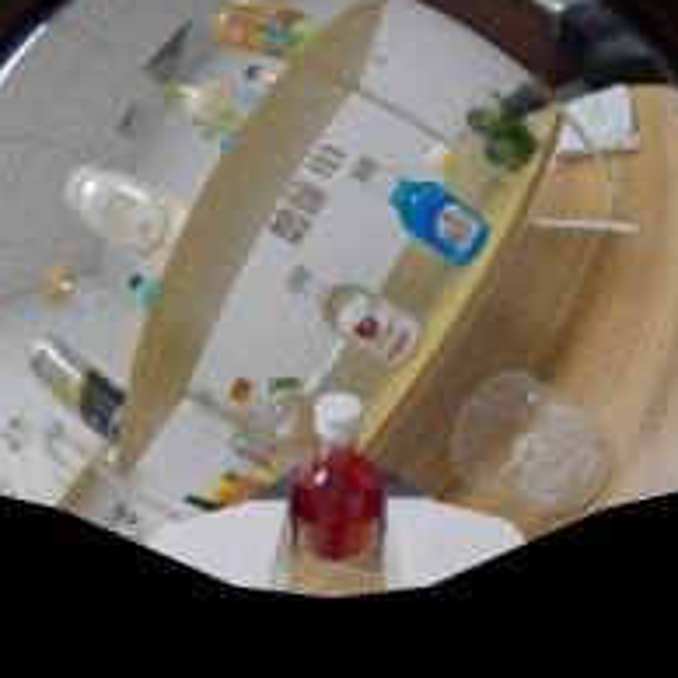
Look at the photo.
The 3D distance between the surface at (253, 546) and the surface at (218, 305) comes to 0.301 m.
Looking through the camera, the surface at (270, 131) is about 0.158 m away.
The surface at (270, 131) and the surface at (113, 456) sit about 1.250 m from each other.
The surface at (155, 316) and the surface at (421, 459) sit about 0.358 m from each other.
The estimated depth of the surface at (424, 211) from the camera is 0.174 m.
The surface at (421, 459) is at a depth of 0.381 m.
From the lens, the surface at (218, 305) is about 0.330 m away.
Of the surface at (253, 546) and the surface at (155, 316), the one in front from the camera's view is the surface at (253, 546).
